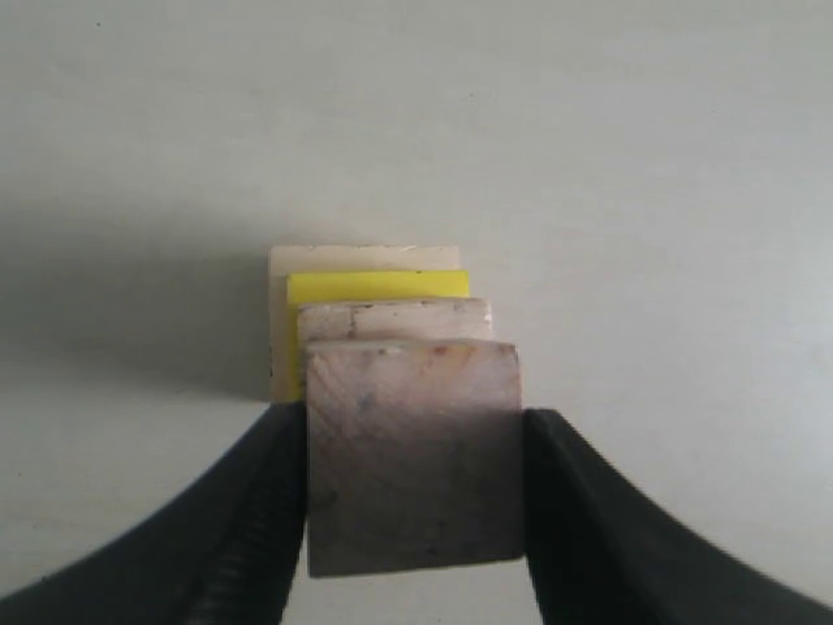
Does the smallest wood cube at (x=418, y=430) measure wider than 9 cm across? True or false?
false
